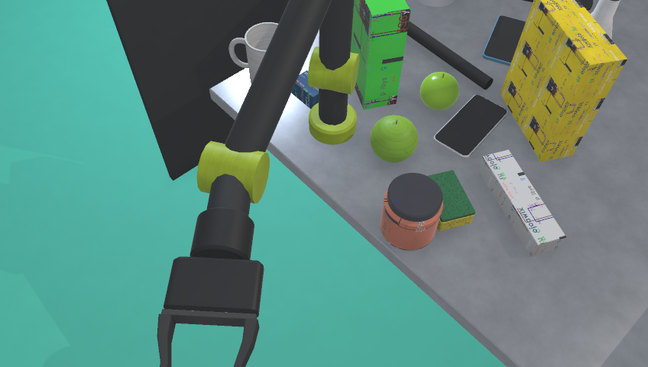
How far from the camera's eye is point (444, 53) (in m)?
1.098

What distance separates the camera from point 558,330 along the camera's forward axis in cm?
78.3

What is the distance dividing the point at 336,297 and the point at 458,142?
2.207 feet

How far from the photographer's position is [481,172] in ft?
3.098

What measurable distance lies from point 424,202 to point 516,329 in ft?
0.723

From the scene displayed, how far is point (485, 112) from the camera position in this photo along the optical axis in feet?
3.355

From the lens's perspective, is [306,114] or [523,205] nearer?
[523,205]

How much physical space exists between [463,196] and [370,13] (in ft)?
1.058

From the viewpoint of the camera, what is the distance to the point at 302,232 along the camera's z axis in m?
1.617

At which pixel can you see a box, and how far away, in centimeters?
[521,203], 86.7 centimeters

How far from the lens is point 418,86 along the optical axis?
3.519 feet

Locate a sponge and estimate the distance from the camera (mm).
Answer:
(453, 202), 872 mm

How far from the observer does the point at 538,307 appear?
0.804m

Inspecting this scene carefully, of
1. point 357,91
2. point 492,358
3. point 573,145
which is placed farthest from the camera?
point 492,358

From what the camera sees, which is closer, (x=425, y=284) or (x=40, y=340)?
(x=425, y=284)

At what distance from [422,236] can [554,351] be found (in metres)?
0.236

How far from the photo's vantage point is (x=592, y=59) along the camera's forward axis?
31.27 inches

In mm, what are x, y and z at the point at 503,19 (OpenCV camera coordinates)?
(381, -349, 1184)

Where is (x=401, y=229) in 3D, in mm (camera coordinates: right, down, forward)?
(113, 67, 811)
